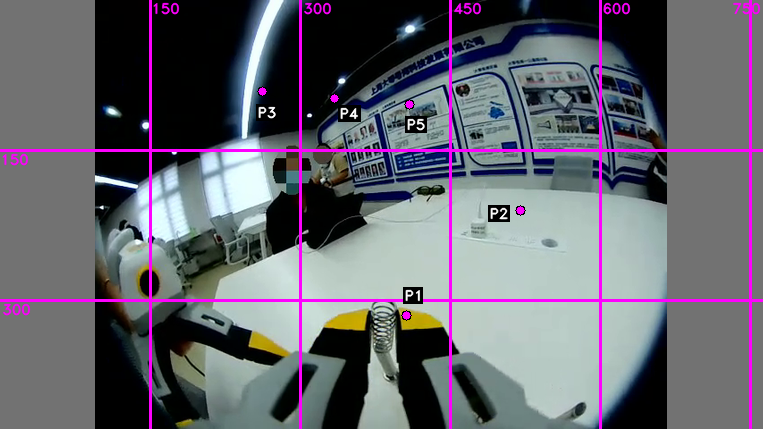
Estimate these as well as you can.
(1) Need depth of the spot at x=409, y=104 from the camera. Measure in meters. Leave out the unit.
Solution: 2.22
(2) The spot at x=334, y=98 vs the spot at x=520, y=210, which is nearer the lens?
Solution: spot at x=520, y=210
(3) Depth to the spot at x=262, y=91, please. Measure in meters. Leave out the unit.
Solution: 2.26
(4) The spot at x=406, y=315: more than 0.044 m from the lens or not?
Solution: Yes
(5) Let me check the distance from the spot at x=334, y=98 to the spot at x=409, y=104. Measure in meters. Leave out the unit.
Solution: 1.94
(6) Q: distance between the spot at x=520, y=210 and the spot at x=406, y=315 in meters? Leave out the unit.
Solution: 0.58
